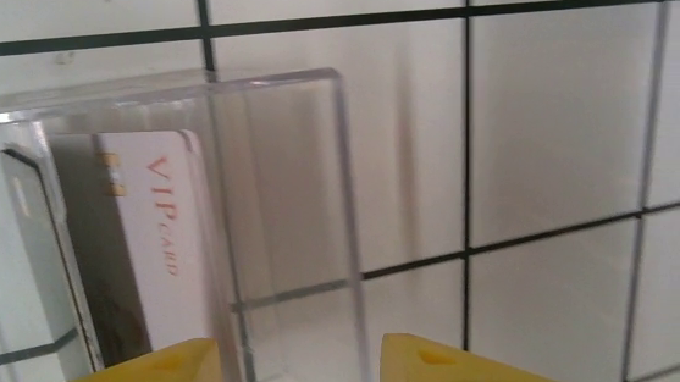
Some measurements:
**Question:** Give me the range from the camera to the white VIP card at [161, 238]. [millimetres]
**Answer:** Looks like 122 mm.

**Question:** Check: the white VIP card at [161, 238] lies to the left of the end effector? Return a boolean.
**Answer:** true

